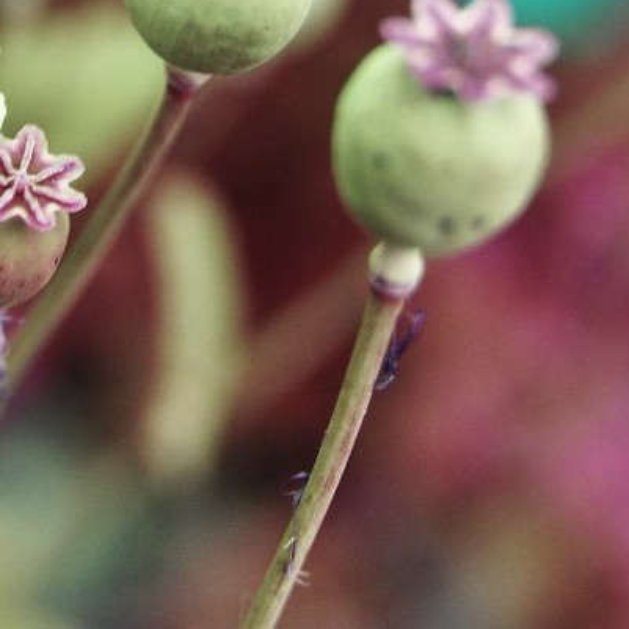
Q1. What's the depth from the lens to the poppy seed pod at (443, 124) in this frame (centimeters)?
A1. about 31.7 centimeters

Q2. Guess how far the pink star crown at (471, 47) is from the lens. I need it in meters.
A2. about 0.316 meters

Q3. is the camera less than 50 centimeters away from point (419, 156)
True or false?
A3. true

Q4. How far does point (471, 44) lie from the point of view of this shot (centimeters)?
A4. about 31.7 centimeters

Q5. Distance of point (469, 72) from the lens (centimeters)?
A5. about 31.6 centimeters

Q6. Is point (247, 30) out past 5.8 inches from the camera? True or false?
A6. true

